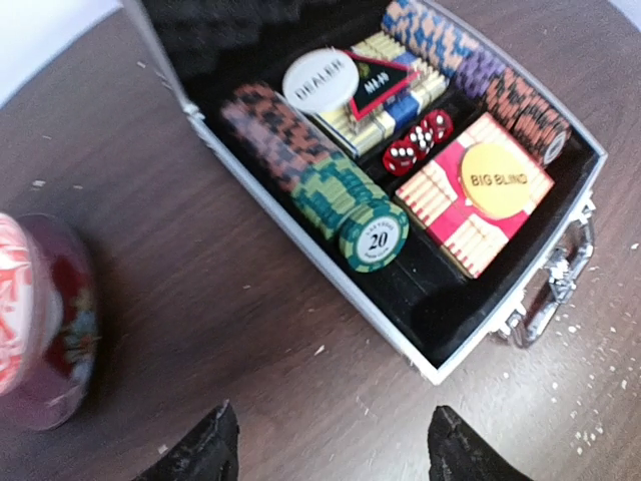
What's the z-distance of the point at (x=616, y=322) from the camera? Round it. Write numbers in words.
Nineteen centimetres.
Along the camera's viewing axis, how much farther is the point at (x=155, y=86) than the point at (x=454, y=188)? Round it. Write numbers in words.
Five centimetres.
At what distance from the camera does the point at (x=464, y=264) appear? Round it. Write numbers in words.
Seventeen centimetres.
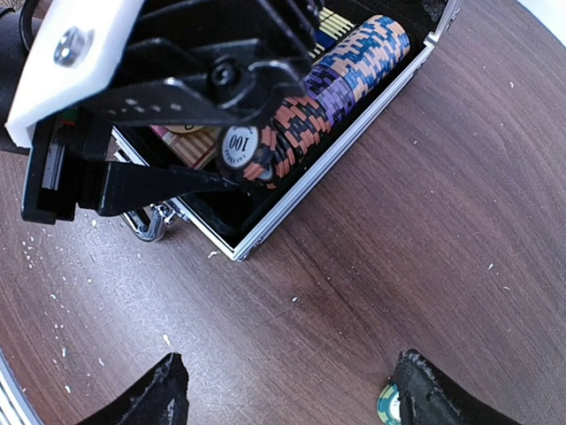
What's the z-distance of the point at (x=282, y=274) from the camera? Round it. Write numbers in words.
Nineteen centimetres.
At what distance from the camera does the point at (x=248, y=243) appear? Round it. Write numbers in words.
Sixteen centimetres.
